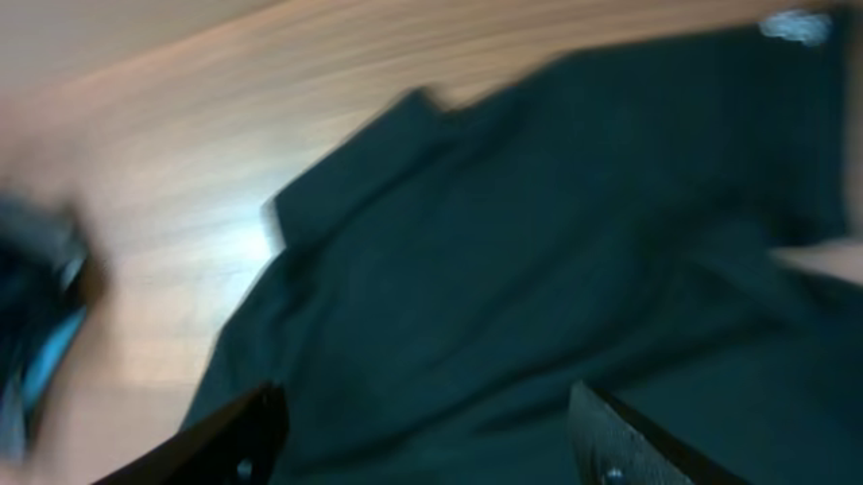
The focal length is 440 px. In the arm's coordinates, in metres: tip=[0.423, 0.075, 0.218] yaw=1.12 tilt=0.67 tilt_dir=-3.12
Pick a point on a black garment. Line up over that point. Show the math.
Black garment: pixel (531, 233)
Where the gripper would land: (538, 340)
Offset right in the picture ≈ -0.002 m
Offset up in the picture ≈ 0.076 m
Picture right, in the arm's axes = (cos(yaw), sin(yaw)) = (cos(1.12), sin(1.12)) = (0.436, 0.900)
Picture up, in the arm's axes = (-sin(yaw), cos(yaw)) = (-0.900, 0.436)
Move = offset right × picture right + offset up × picture up = -0.002 × (0.436, 0.900) + 0.076 × (-0.900, 0.436) = (-0.069, 0.031) m
Target = tip + move = (0.423, 0.075) + (-0.069, 0.031) = (0.354, 0.106) m
Length of the move = √((-0.069)² + 0.031²) = 0.076 m
Lined up to begin with (within 0.02 m)? 0.076 ≥ 0.02, so no
